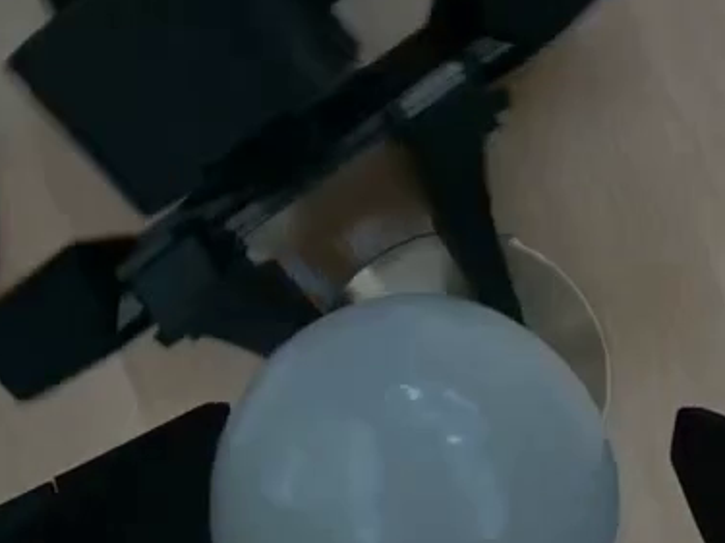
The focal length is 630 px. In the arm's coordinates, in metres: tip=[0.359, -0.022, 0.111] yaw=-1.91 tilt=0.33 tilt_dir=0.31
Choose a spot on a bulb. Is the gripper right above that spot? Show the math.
Bulb: pixel (412, 480)
Where the gripper would land: (449, 424)
Error right in the picture: about -0.002 m
Error up in the picture: about -0.001 m
Picture right, in the arm's axes = (cos(yaw), sin(yaw)) = (cos(-1.91), sin(-1.91)) = (-0.333, -0.943)
Picture up, in the arm's axes = (-sin(yaw), cos(yaw)) = (0.943, -0.333)
Move = error right * picture right + error up * picture up = -0.002 * (-0.333, -0.943) + (-0.001) * (0.943, -0.333) = (0.000, 0.002) m
Target = tip + move = (0.359, -0.022) + (0.000, 0.002) = (0.359, -0.020) m
Length of the move = sqrt(0.000^2 + 0.002^2) = 0.002 m
Lined up (within 0.02 m)? 0.002 < 0.02, so yes
